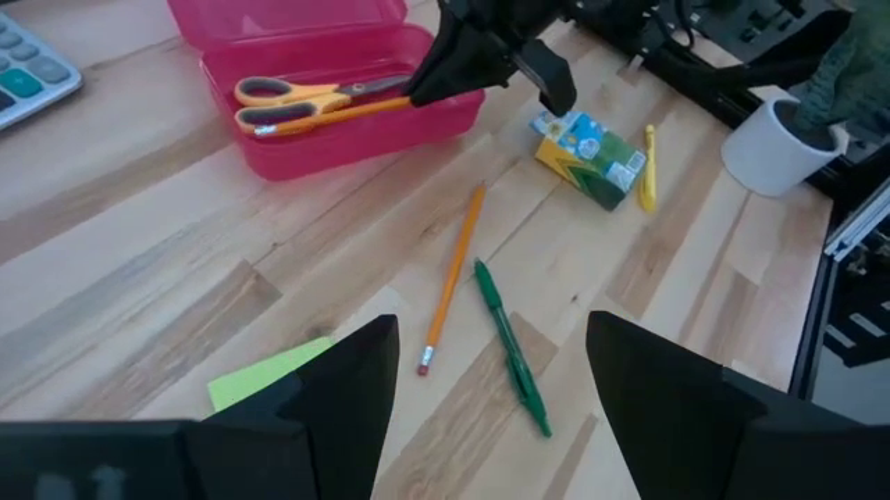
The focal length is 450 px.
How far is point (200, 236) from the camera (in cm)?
32.8
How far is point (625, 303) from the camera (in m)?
0.401
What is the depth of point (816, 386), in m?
0.415
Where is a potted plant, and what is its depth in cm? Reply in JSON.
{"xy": [789, 138], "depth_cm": 48.2}
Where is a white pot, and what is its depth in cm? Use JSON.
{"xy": [771, 160], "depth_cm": 50.8}
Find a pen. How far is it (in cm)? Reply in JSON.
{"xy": [520, 375], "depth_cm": 33.2}
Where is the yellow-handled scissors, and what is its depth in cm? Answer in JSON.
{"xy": [280, 102], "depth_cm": 39.6}
